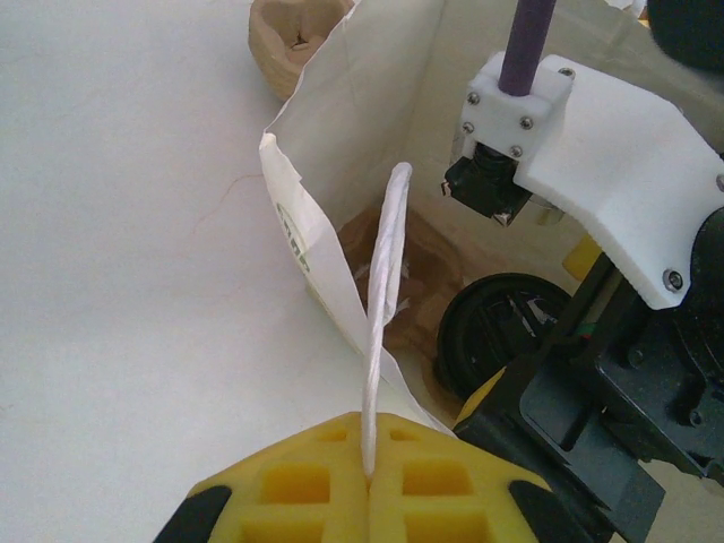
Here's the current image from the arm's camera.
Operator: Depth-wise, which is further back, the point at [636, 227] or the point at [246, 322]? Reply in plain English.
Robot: The point at [246, 322], by depth.
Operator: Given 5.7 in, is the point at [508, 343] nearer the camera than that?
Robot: No.
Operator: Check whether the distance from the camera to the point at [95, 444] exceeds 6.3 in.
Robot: Yes.
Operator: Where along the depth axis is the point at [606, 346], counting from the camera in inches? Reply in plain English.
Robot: That's 4 in.
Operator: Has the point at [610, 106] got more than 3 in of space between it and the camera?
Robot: Yes.
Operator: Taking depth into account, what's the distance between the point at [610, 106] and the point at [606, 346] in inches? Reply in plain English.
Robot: Estimated: 3 in.
